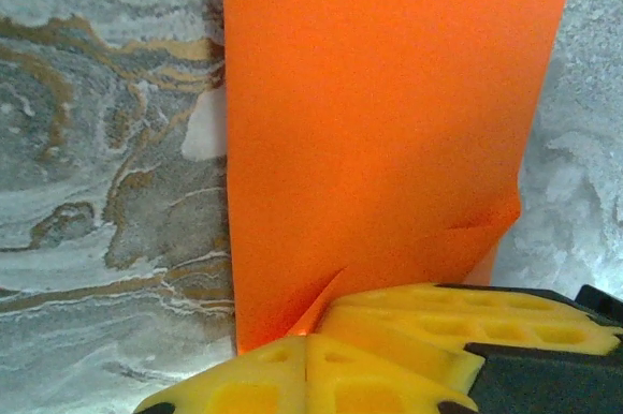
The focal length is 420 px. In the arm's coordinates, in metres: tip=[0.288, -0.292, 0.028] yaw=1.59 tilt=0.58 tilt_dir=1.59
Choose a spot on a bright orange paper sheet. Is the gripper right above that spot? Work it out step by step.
Bright orange paper sheet: at (386, 65)
Where the gripper would land: (279, 331)
Gap right in the picture: about 0.027 m
Gap up in the picture: about 0.059 m
Picture right, in the arm's axes = (cos(yaw), sin(yaw)) = (cos(1.59), sin(1.59)) = (-0.019, 1.000)
Picture up, in the arm's axes = (-sin(yaw), cos(yaw)) = (-1.000, -0.019)
Move = gap right * picture right + gap up * picture up = 0.027 * (-0.019, 1.000) + 0.059 * (-1.000, -0.019) = (-0.060, 0.026) m
New position = tip + move = (0.288, -0.292) + (-0.060, 0.026) = (0.228, -0.266) m
Length of the move = sqrt((-0.060)^2 + 0.026^2) = 0.065 m
Lined up (within 0.02 m)? 0.065 >= 0.02, so no
